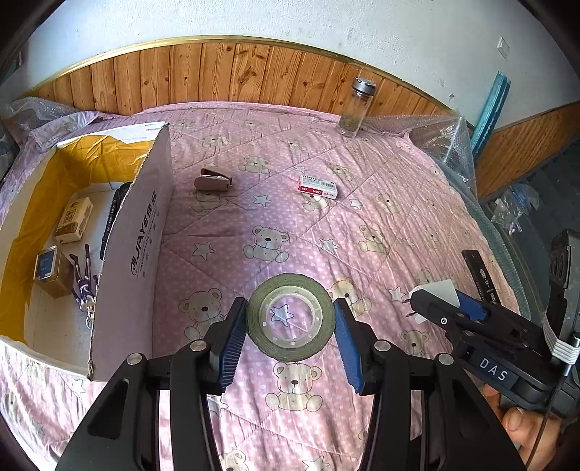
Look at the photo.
**Question:** Report the depth value at the quilt at (362, 225).
**Answer:** 36.8 cm

**Question:** Please report the distance between the lens and the cardboard box at (144, 232).
**Answer:** 19.6 cm

**Question:** Is the gap between the camera and the tape roll at (290, 316) smaller than 10 cm?
**Answer:** no

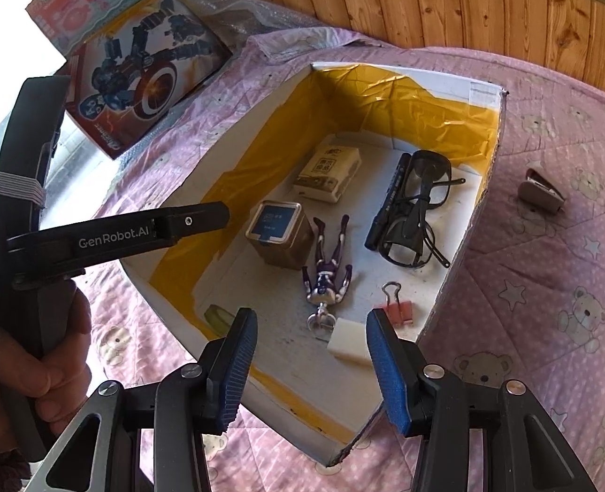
**Question:** Report the depth value at pixel (253, 35).
**Answer:** 58.5 cm

**Question:** Please report the distance between the lens and the pink binder clip at (399, 305).
**Answer:** 23.5 cm

**Question:** Is the gap between the camera and pixel (240, 277) smaller than 40 cm?
**Answer:** yes

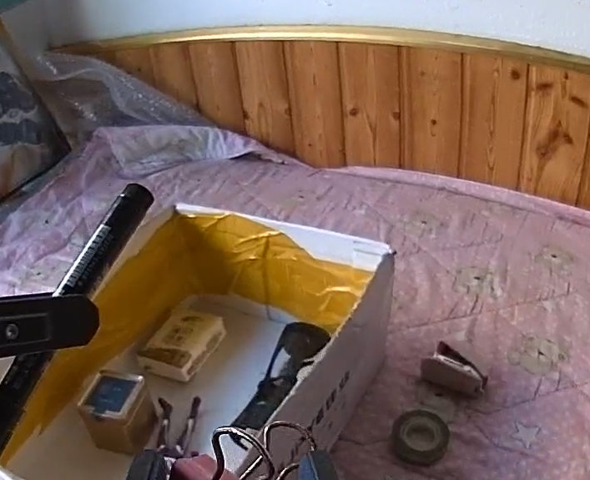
**Question:** Report the depth value at the small pouch at (455, 368).
**Answer:** 42.3 cm

**Question:** Please report the distance between the lens and pixel (410, 470).
**Answer:** 36.1 cm

**Question:** Is the gap between the camera and the box at (350, 364) smaller than 15 cm?
**Answer:** no

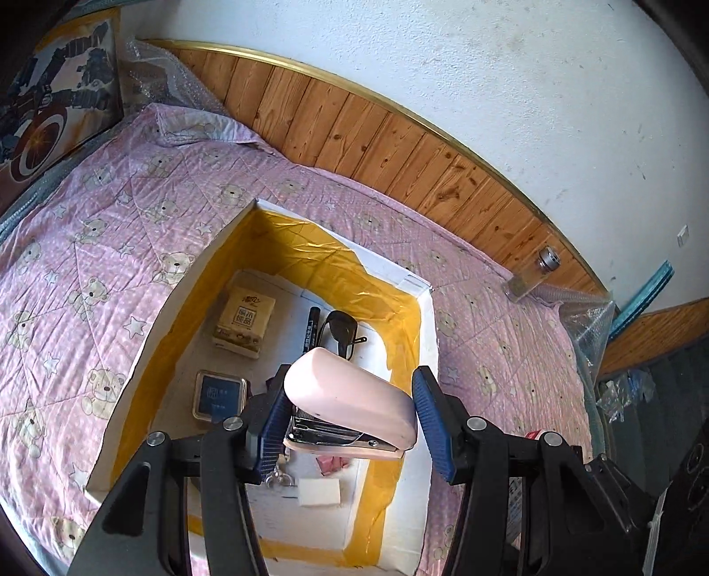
**Question:** Report the depth value at the box at (426, 355).
**Answer:** 25.8 cm

**Question:** Please report the distance between the lens and pixel (485, 457).
**Answer:** 6.4 cm

**Question:** Is the gap between the camera and pixel (412, 455) smaller than 30 cm?
**Answer:** yes

